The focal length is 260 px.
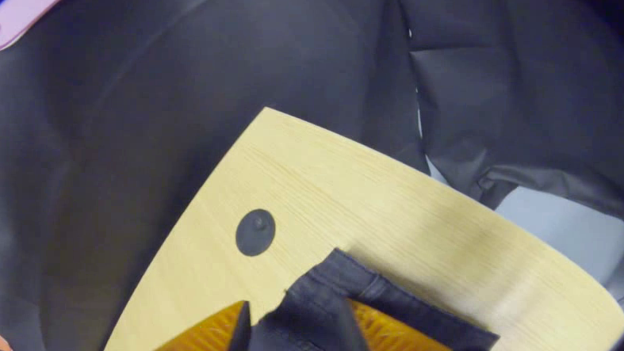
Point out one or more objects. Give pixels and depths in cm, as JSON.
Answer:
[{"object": "waistband", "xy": [408, 307], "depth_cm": 13.6}, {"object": "table", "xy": [415, 224], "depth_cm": 17.4}]

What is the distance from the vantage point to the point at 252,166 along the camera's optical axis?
12.50 inches

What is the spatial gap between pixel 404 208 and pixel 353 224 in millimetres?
45

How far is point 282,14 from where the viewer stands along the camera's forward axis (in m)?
0.316

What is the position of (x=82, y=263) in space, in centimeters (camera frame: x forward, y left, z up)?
(25.8, 36.8, -14.9)

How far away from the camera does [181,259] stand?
0.310 meters

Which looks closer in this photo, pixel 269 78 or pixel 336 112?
pixel 269 78

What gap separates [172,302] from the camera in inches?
10.93

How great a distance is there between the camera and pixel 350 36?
386 millimetres

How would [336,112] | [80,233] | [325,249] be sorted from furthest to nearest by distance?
[336,112]
[80,233]
[325,249]

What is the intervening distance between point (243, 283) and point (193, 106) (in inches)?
10.61

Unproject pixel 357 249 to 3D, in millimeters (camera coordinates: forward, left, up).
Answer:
(190, -37, -66)

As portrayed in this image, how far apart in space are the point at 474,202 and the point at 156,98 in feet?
1.197

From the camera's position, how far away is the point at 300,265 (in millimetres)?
210

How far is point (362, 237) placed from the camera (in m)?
0.193

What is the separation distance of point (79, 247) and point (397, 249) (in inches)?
16.80

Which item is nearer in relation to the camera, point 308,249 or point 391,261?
point 391,261

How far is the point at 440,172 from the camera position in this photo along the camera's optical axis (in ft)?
2.818
